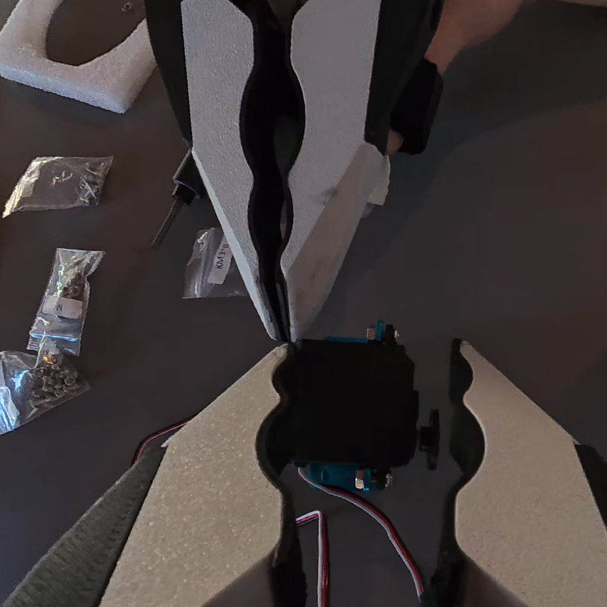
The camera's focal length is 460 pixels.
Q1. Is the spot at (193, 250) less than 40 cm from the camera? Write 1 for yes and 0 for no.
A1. 1

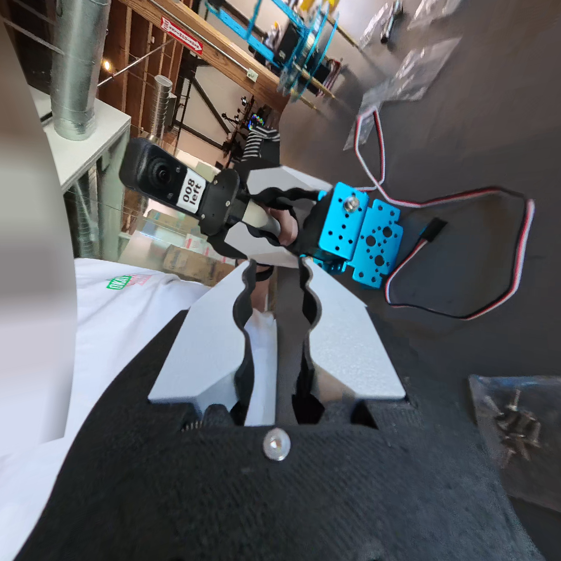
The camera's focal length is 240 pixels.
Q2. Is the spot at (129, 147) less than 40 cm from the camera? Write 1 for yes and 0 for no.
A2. 1

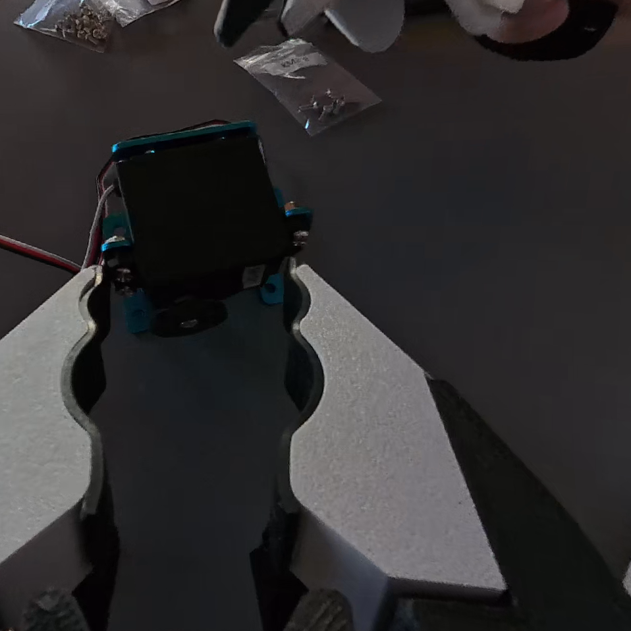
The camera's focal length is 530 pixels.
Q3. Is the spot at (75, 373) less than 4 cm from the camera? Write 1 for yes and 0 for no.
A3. 0

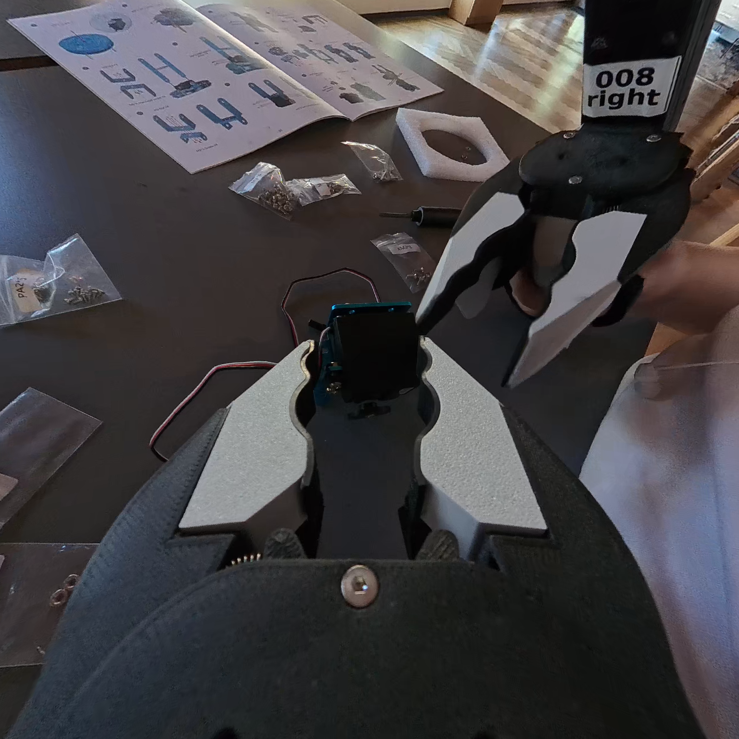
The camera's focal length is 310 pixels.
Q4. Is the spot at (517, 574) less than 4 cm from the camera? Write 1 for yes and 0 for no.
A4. 0

